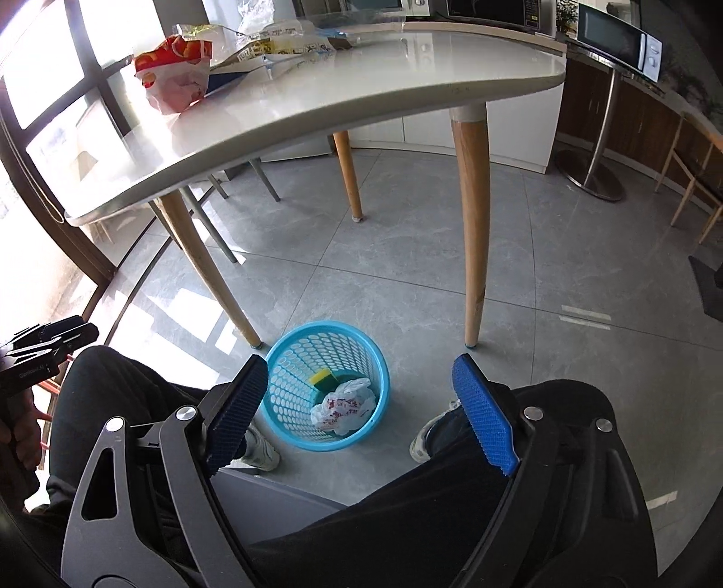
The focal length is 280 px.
> Who's farther from the camera here, point (401,338) or point (422,209)?
point (422,209)
> How much distance separates the camera from point (430,416)? Give it in centimetres.
66.2 cm
> what depth is point (170,246) at
Give it in centimetres.
129.8 cm
> Give me the depth of point (442,158). Give it in centimetres.
130.1 cm
> distance from camera to point (229,348)? Give it in centimetres.
87.2 cm
